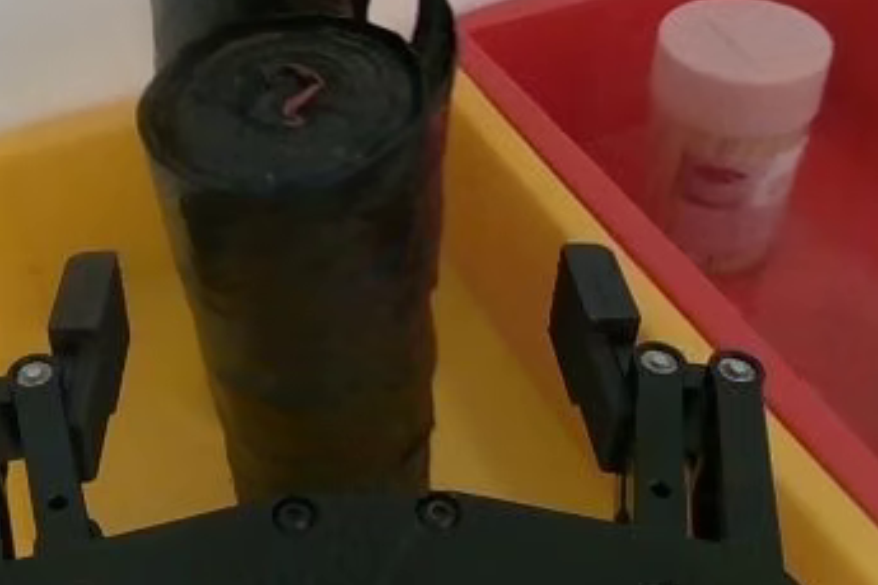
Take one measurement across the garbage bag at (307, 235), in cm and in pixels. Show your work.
Actual size ≈ 4.2 cm
Endpoints: (173, 244), (438, 227)
Apparent size = √((438 - 173)² + (244 - 227)²) = 266 px
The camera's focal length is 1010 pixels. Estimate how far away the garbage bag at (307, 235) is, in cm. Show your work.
Distance from the camera = focal length · actual size / apparent size = 1010 · 4.2 / 266 = 15.9 cm
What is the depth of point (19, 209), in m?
0.320
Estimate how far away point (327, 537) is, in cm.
11.1
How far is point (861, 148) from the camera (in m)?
0.390
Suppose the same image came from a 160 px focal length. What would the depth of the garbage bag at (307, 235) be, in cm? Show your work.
Distance from the camera = focal length · actual size / apparent size = 160 · 4.2 / 266 = 2.5 cm
